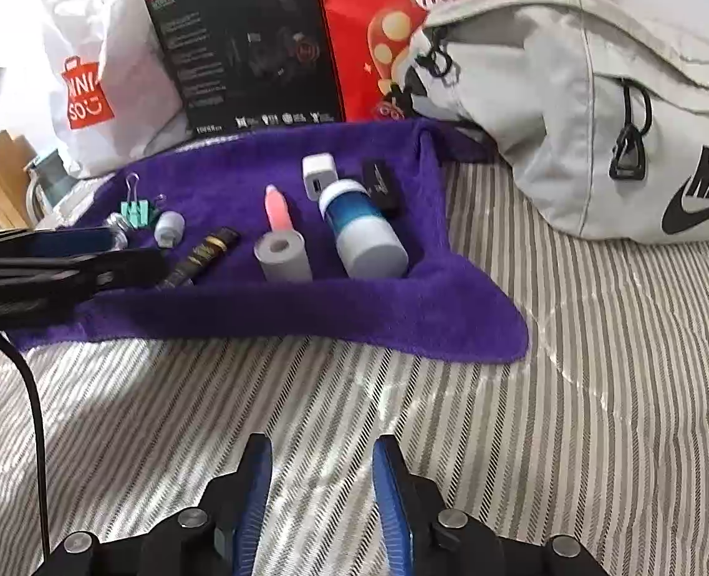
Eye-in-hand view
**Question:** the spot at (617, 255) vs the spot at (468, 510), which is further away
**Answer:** the spot at (617, 255)

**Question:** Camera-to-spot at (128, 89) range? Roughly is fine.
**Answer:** 37 centimeters

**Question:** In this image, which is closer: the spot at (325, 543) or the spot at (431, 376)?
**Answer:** the spot at (325, 543)

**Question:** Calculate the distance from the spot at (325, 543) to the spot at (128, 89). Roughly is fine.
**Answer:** 50 centimeters

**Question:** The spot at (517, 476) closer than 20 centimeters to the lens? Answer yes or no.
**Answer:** yes

